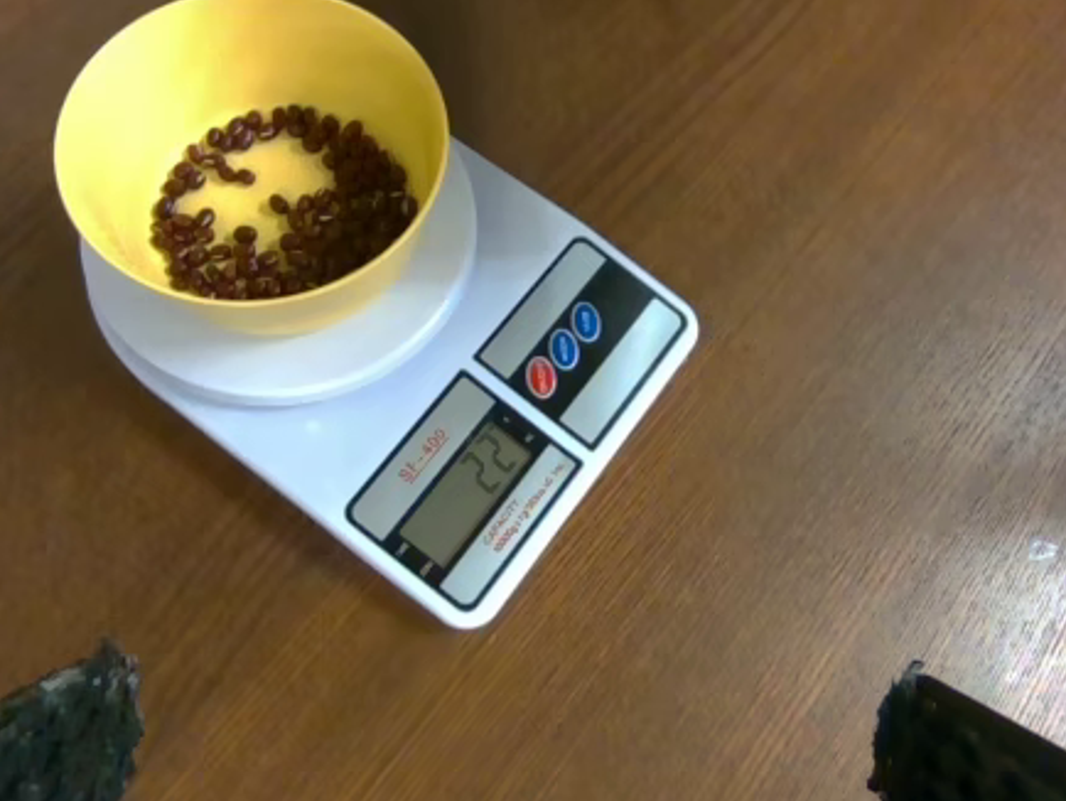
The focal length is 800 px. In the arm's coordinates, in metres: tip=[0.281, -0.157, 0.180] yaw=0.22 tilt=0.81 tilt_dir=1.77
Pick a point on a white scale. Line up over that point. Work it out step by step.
White scale: pixel (433, 418)
Spot straight below the gripper: (499, 721)
Gap right in the image ≈ -0.025 m
Gap up in the image ≈ 0.102 m
Image right, in the arm's axes = (cos(yaw), sin(yaw)) = (cos(0.22), sin(0.22)) = (0.976, 0.218)
Image up, in the arm's axes = (-sin(yaw), cos(yaw)) = (-0.218, 0.976)
Move = gap right × image right + gap up × image up = -0.025 × (0.976, 0.218) + 0.102 × (-0.218, 0.976) = (-0.047, 0.094) m
Target = tip + move = (0.281, -0.157) + (-0.047, 0.094) = (0.234, -0.063) m
Distance to move = √((-0.047)² + 0.094²) = 0.105 m
Already lined up (within 0.02 m)? 0.105 ≥ 0.02, so no
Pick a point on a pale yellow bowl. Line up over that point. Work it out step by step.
Pale yellow bowl: pixel (237, 50)
Spot straight below the gripper: (499, 721)
Gap right in the image ≈ -0.096 m
Gap up in the image ≈ 0.219 m
Image right, in the arm's axes = (cos(yaw), sin(yaw)) = (cos(0.22), sin(0.22)) = (0.976, 0.218)
Image up, in the arm's axes = (-sin(yaw), cos(yaw)) = (-0.218, 0.976)
Move = gap right × image right + gap up × image up = -0.096 × (0.976, 0.218) + 0.219 × (-0.218, 0.976) = (-0.141, 0.193) m
Target = tip + move = (0.281, -0.157) + (-0.141, 0.193) = (0.140, 0.036) m
Distance to move = √((-0.141)² + 0.193²) = 0.239 m
Already lined up (within 0.02 m)? 0.239 ≥ 0.02, so no
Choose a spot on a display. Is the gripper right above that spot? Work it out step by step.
Display: pixel (450, 514)
Spot straight below the gripper: (499, 721)
Gap right in the image ≈ -0.018 m
Gap up in the image ≈ 0.067 m
Image right, in the arm's axes = (cos(yaw), sin(yaw)) = (cos(0.22), sin(0.22)) = (0.976, 0.218)
Image up, in the arm's axes = (-sin(yaw), cos(yaw)) = (-0.218, 0.976)
Move = gap right × image right + gap up × image up = -0.018 × (0.976, 0.218) + 0.067 × (-0.218, 0.976) = (-0.032, 0.061) m
Target = tip + move = (0.281, -0.157) + (-0.032, 0.061) = (0.249, -0.096) m
Distance to move = √((-0.032)² + 0.061²) = 0.069 m
Lined up (within 0.02 m)? 0.069 ≥ 0.02, so no
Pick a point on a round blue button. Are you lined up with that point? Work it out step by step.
Round blue button: pixel (585, 318)
Spot straight below the gripper: (499, 721)
Gap right in the image ≈ 0.030 m
Gap up in the image ≈ 0.145 m
Image right, in the arm's axes = (cos(yaw), sin(yaw)) = (cos(0.22), sin(0.22)) = (0.976, 0.218)
Image up, in the arm's axes = (-sin(yaw), cos(yaw)) = (-0.218, 0.976)
Move = gap right × image right + gap up × image up = 0.030 × (0.976, 0.218) + 0.145 × (-0.218, 0.976) = (-0.002, 0.148) m
Target = tip + move = (0.281, -0.157) + (-0.002, 0.148) = (0.279, -0.009) m
Distance to move = √((-0.002)² + 0.148²) = 0.148 m
Lined up (within 0.02 m)? 0.148 ≥ 0.02, so no
